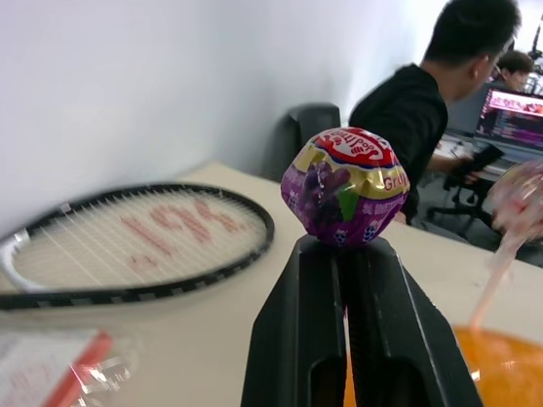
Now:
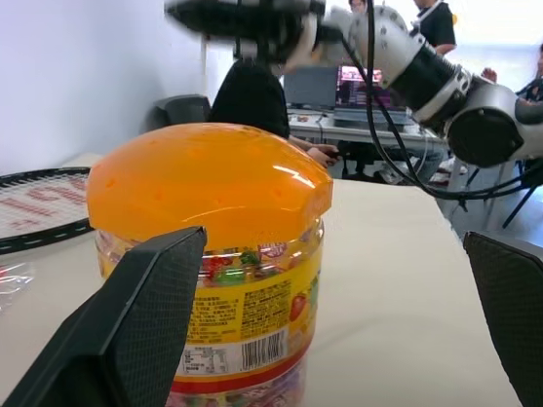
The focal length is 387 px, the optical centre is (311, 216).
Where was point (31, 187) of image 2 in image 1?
[155, 204]
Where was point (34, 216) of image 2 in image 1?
[154, 252]
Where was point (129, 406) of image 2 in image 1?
on the gripper
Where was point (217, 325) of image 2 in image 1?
out of view
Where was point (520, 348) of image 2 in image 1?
on the gripper
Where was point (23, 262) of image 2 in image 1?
[133, 323]
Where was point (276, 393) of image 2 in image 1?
out of view
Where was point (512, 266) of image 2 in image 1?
on the gripper
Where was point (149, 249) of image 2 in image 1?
on the gripper
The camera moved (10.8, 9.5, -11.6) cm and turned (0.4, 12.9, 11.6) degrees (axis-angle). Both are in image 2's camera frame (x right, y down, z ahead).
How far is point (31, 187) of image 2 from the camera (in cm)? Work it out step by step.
In image 1: (155, 204)
Lens distortion: small
Corrected for the turn = (155, 204) rotated by (-0.4, -12.9, -11.6) degrees = (43, 251)
Disparity in y = 251 - 187 = 64 px
Pixels from centre = 251 - 216 = 35 px
Depth = (focal length * move down - pixels from centre * move ahead) / disparity = (387 * 9.5 - 35 * (-11.6)) / 64 = (3676.5 - (-406)) / 64 = 4082.5 / 64 = 63.8 cm
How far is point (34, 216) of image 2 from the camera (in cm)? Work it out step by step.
In image 1: (154, 252)
Lens distortion: small
Corrected for the turn = (154, 252) rotated by (-0.4, -12.9, -11.6) degrees = (53, 304)
Disparity in y = 304 - 216 = 88 px
Pixels from centre = 304 - 216 = 88 px
Depth = (focal length * move down - pixels from centre * move ahead) / disparity = (387 * 9.5 - 88 * (-11.6)) / 88 = (3676.5 - (-1020.8)) / 88 = 4697.3 / 88 = 53.4 cm
